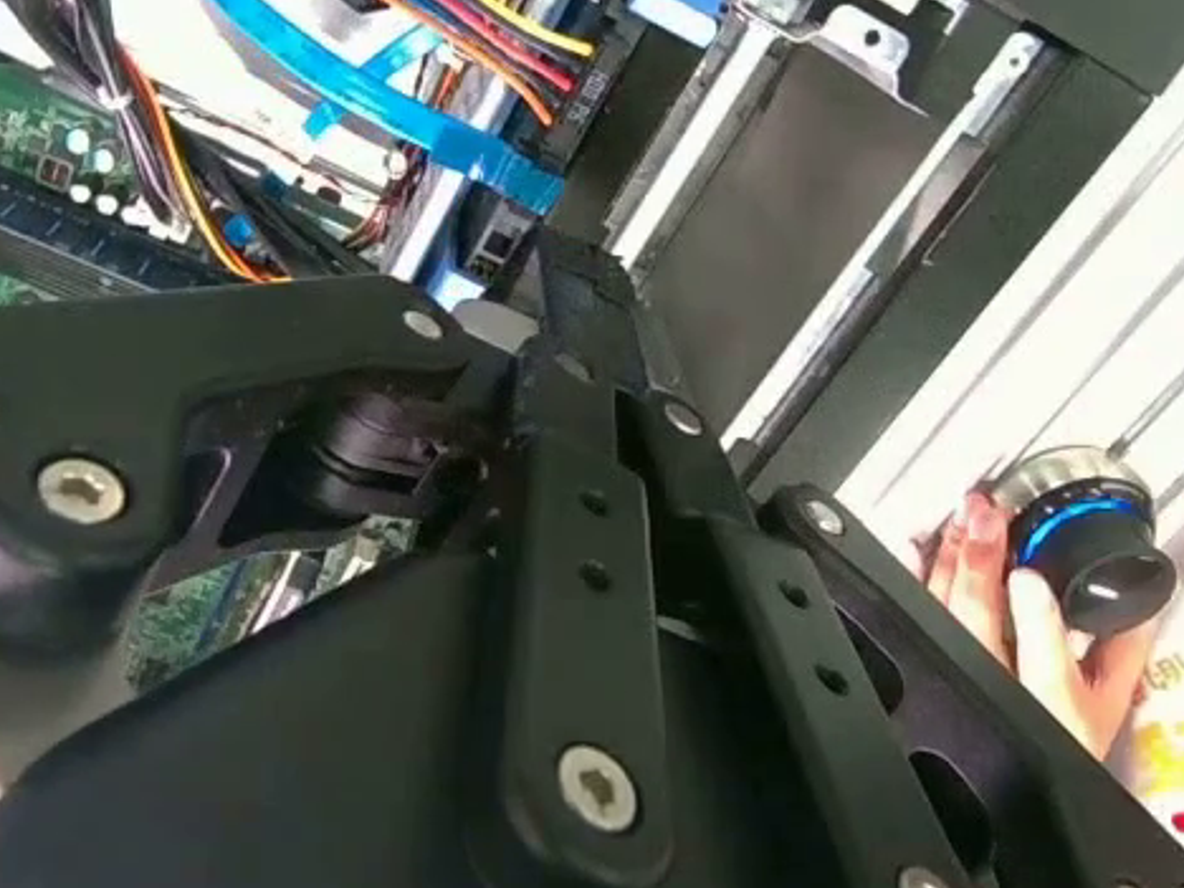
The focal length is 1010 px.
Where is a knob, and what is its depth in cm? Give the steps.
Position in the image: (1084, 542)
Opposite edges: (1054, 448), (1114, 636)
Size in pixels = √((1114 - 1054)² + (636 - 448)²) = 197 px
True size ≈ 7.9 cm
Distance = focal length × true size / size in pixels = 1010 × 7.9 / 197 = 40.5 cm
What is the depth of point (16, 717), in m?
0.063
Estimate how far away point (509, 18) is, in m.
0.187
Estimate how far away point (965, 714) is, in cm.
9.8
